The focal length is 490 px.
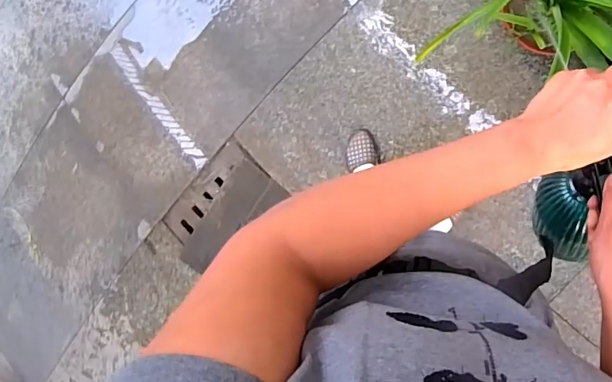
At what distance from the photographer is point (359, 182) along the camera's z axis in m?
0.357

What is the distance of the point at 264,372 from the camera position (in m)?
0.259

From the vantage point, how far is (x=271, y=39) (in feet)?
4.792

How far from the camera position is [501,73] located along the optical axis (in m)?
1.316

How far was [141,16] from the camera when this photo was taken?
5.277 feet

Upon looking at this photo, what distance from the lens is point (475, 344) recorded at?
0.294m

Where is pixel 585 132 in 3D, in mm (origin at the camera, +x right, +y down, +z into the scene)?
(223, -44, 345)

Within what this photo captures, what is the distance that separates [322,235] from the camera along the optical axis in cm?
34.6

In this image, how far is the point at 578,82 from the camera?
35.0 cm

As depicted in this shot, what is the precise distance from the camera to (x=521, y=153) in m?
0.360

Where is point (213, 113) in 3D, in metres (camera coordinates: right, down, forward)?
(-0.302, -0.231, 1.534)

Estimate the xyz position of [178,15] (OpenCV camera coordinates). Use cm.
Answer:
(-46.2, -55.6, 155.1)
